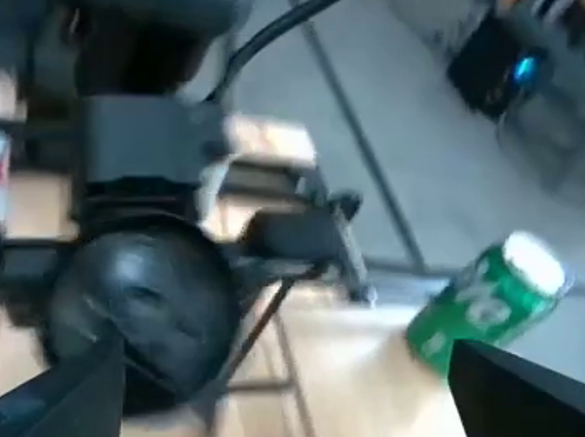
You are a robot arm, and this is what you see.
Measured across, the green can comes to 6 centimeters.
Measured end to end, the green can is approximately 13 centimeters.
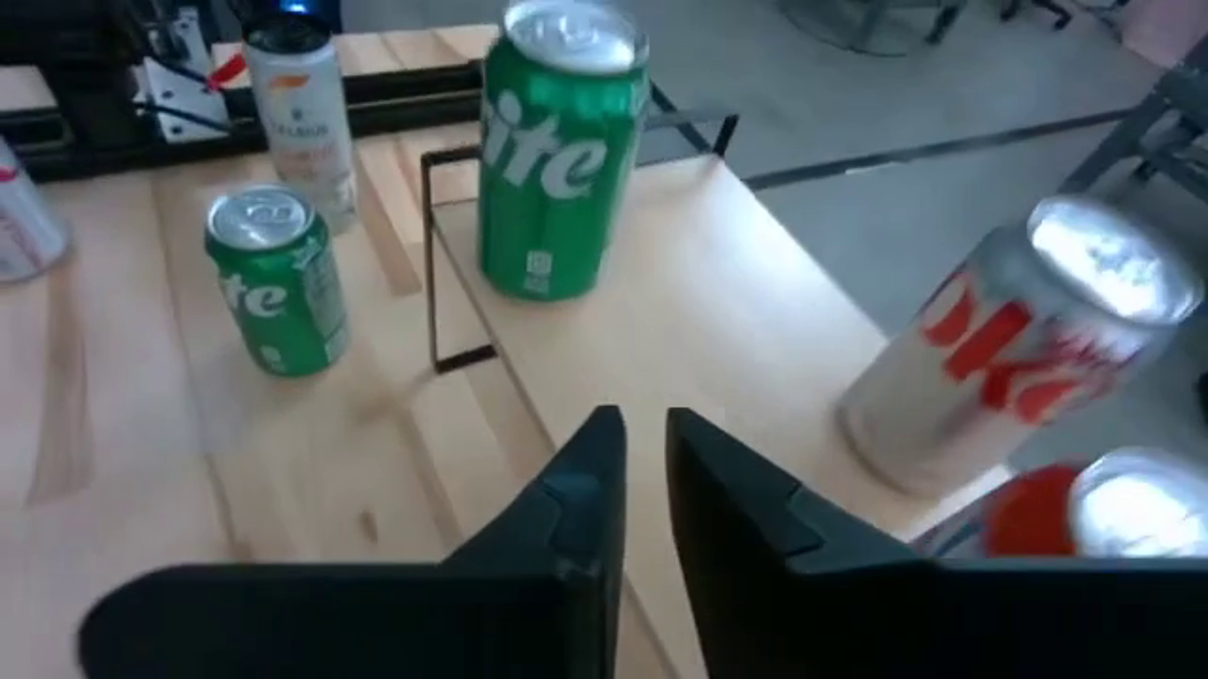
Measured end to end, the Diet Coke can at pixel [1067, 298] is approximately 13 centimeters.
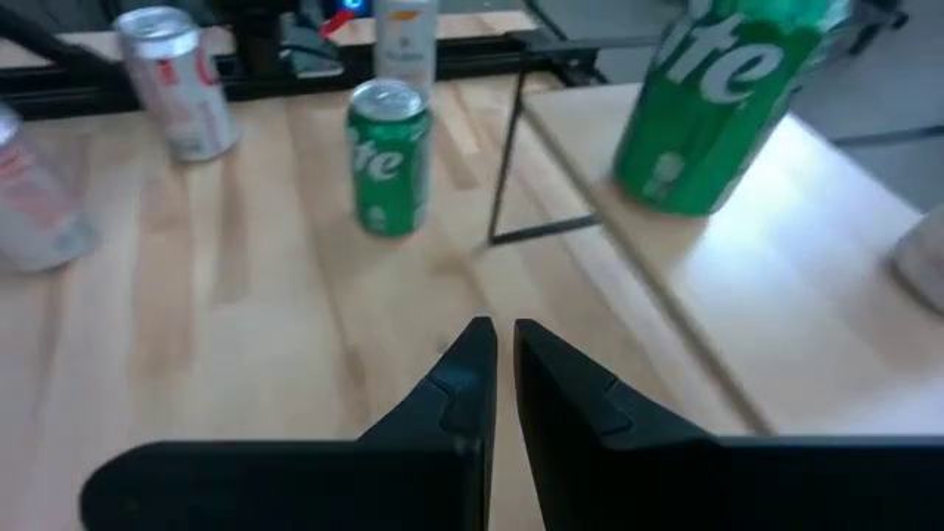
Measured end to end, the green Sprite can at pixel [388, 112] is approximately 12 centimeters.
